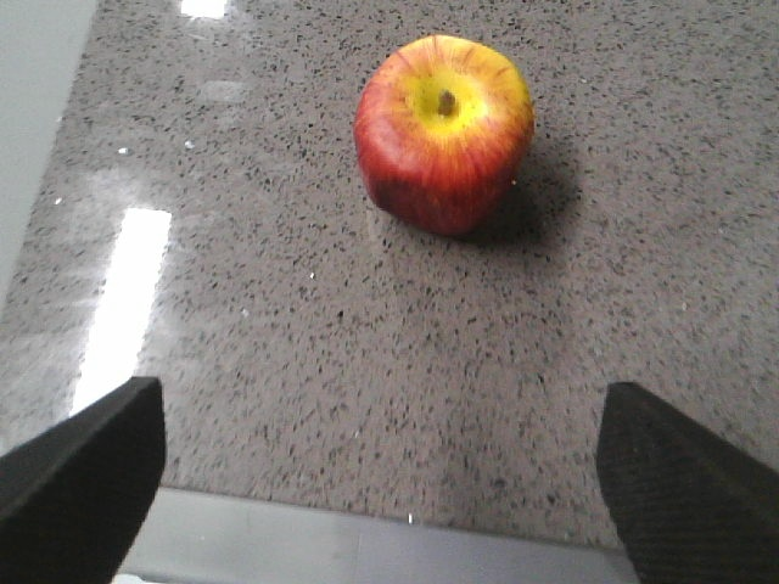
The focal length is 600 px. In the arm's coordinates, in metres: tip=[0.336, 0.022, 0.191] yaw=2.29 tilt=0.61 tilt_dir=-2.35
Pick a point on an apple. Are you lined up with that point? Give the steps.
Apple: at (444, 122)
Spot straight below the gripper: (396, 421)
Error right in the picture ≈ 0.016 m
Error up in the picture ≈ 0.105 m
Picture right, in the arm's axes = (cos(yaw), sin(yaw)) = (cos(2.29), sin(2.29)) = (-0.659, 0.752)
Picture up, in the arm's axes = (-sin(yaw), cos(yaw)) = (-0.752, -0.659)
Move = error right · picture right + error up · picture up = 0.016 · (-0.659, 0.752) + 0.105 · (-0.752, -0.659) = (-0.090, -0.057) m
Target = tip + move = (0.336, 0.022) + (-0.090, -0.057) = (0.246, -0.035) m
Length of the move = √((-0.090)² + (-0.057)²) = 0.107 m
Lined up (within 0.02 m)? 0.107 ≥ 0.02, so no
